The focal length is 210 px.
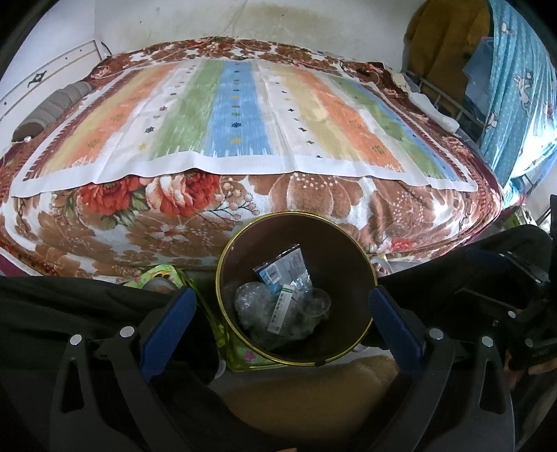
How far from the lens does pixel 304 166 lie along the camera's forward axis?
345 mm

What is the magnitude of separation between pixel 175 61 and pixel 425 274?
1.24 meters

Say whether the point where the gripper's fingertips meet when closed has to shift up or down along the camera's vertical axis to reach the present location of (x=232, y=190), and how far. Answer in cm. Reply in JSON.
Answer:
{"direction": "up", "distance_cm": 9.4}

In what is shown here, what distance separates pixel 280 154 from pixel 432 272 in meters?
0.34

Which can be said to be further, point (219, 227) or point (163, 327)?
point (219, 227)

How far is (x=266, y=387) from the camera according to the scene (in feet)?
0.82

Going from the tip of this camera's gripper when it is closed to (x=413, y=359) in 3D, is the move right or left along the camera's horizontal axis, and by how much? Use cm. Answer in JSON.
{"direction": "right", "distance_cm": 4.9}

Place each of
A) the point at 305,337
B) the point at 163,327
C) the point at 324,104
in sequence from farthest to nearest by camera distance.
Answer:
1. the point at 324,104
2. the point at 305,337
3. the point at 163,327

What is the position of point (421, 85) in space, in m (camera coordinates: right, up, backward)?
(0.938, 0.980, -0.960)

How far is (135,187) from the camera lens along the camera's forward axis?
0.27m

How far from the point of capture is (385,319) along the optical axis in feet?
0.28

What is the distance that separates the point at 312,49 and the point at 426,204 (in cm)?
123.0

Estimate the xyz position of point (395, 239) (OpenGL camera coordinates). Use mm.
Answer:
(279, -22, -475)

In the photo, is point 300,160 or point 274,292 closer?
point 300,160

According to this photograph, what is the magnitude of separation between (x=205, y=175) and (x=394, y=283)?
0.41 m

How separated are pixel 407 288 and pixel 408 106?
42.94 inches

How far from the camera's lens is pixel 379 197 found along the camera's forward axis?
1.247ft

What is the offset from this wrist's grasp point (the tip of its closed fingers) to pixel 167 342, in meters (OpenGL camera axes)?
(-0.049, -0.014, 0.058)

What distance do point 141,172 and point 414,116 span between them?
1.17 metres

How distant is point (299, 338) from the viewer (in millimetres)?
445

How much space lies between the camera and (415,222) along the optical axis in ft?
1.39

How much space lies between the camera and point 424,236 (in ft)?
1.59

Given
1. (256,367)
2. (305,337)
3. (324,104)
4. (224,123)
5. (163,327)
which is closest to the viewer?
(163,327)

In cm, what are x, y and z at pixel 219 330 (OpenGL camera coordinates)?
(-20.2, -32.7, -61.9)

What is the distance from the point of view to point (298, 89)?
23.54 inches

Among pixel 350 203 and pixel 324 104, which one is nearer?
pixel 350 203

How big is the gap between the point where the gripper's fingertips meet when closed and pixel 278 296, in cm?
30.6
